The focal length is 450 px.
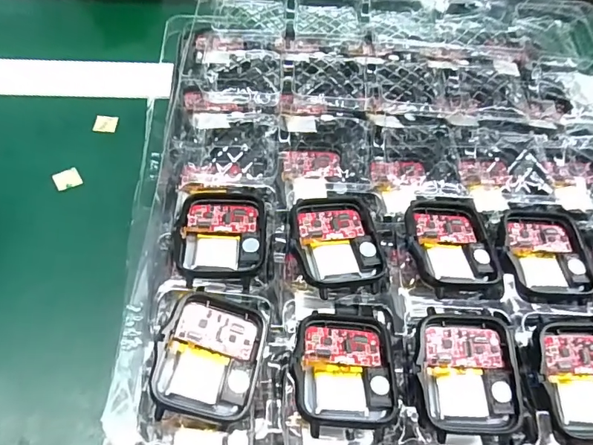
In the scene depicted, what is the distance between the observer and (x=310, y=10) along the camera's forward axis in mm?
301

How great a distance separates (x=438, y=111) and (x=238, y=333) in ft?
0.55

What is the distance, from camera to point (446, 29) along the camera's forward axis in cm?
30.2

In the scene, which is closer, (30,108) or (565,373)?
(565,373)

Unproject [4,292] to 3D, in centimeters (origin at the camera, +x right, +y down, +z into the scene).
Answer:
(-16.9, 4.1, 26.2)

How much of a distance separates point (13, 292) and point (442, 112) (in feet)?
0.88

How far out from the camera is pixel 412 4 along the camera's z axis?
0.32 meters

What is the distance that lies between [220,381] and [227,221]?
0.224ft

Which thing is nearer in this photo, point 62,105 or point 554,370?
point 554,370

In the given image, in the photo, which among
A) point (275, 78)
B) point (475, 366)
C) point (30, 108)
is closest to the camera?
point (475, 366)

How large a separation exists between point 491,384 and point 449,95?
0.17 m

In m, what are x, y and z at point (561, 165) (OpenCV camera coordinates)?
(0.142, -0.031, 0.242)

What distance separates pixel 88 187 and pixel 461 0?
290 millimetres

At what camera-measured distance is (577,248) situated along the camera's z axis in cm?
20.9

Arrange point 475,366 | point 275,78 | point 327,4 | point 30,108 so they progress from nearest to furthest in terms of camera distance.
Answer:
1. point 475,366
2. point 275,78
3. point 327,4
4. point 30,108

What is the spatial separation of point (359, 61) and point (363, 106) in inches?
1.55

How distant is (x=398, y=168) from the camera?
0.23m

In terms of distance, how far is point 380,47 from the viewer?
11.14 inches

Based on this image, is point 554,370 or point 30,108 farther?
point 30,108

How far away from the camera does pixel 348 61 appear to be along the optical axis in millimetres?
274

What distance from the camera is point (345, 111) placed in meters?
0.25

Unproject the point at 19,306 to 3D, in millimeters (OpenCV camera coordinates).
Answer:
(-160, 48, 261)

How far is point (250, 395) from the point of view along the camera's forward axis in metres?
0.17
